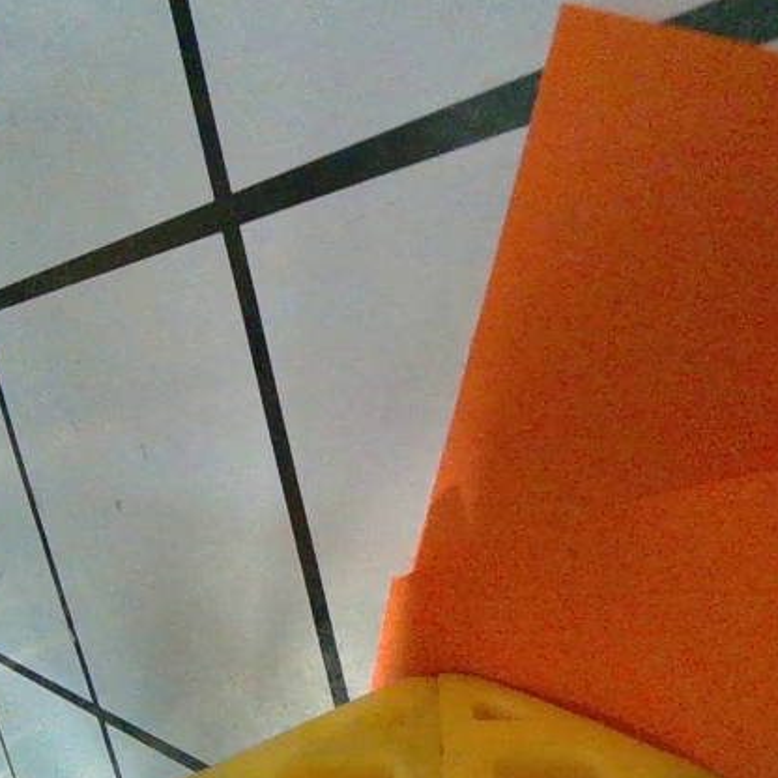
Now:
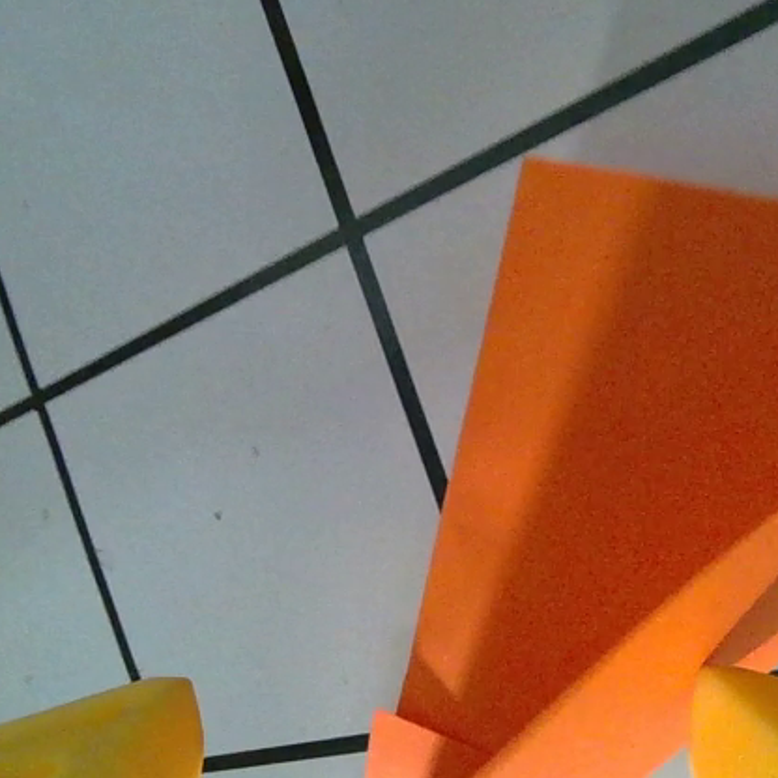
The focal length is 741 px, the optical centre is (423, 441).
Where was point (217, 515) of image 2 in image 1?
[118, 503]
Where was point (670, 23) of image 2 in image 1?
out of view
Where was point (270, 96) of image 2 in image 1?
out of view
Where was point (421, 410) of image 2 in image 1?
[294, 478]
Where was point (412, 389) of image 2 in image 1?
[286, 449]
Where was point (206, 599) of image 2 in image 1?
[113, 575]
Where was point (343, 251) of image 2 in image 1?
[218, 239]
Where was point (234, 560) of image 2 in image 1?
[133, 551]
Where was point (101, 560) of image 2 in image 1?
[36, 495]
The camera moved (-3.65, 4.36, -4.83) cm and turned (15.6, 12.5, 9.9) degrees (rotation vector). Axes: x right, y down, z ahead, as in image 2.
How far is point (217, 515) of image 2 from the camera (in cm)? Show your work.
Match in image 1: (118, 503)
Lens distortion: small
Without the rotation = (118, 503) rotated by (-15.6, -12.5, -9.9) degrees = (-90, 820)
Parallax in x = -90 - 217 = -307 px
Pixels from centre = -90 - 423 = -513 px
Depth = (focal length * move right - pixels from centre * move ahead) / parallax = (741 * (-3.65) - (-513) * (-4.83)) / (-307) = (-2704.65 - 2477.79) / (-307) = -5182.44 / (-307) = 16.9 cm
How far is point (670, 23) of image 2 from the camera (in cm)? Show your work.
Match in image 1: out of view, so can't triangulate
Depth by eye: about 11.5 cm
